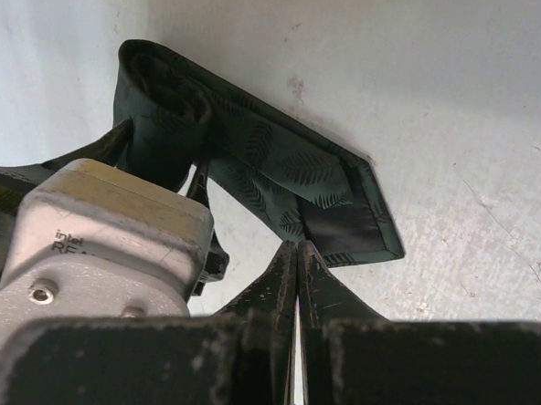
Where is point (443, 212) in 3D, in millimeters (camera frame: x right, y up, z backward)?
(83, -5, -183)

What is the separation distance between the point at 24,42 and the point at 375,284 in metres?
0.378

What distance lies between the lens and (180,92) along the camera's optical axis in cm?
24.7

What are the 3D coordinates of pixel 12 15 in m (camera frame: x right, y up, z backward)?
(-0.232, 0.169, -0.368)

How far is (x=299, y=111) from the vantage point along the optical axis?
0.213m

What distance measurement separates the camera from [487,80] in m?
0.150

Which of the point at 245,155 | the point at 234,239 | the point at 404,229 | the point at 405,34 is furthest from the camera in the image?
the point at 234,239

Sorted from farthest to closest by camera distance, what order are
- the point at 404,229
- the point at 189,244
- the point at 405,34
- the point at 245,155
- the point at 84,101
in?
the point at 84,101 → the point at 245,155 → the point at 404,229 → the point at 405,34 → the point at 189,244

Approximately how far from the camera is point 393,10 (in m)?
0.162

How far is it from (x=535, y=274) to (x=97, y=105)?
33.4cm

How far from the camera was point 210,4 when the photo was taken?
0.222 meters

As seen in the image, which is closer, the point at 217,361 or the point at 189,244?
the point at 217,361

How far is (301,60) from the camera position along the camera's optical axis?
200 mm

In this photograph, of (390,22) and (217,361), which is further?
(390,22)

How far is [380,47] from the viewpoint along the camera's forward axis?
6.75 inches

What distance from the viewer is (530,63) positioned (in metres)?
0.139

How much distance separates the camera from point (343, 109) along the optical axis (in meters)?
0.196

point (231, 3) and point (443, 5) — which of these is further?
point (231, 3)

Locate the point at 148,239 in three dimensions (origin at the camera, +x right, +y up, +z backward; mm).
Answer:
(-40, -12, -133)

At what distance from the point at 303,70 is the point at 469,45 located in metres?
0.081

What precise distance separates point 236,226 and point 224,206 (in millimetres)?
17

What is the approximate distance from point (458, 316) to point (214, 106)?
18.1 centimetres

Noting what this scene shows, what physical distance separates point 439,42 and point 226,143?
0.441 ft
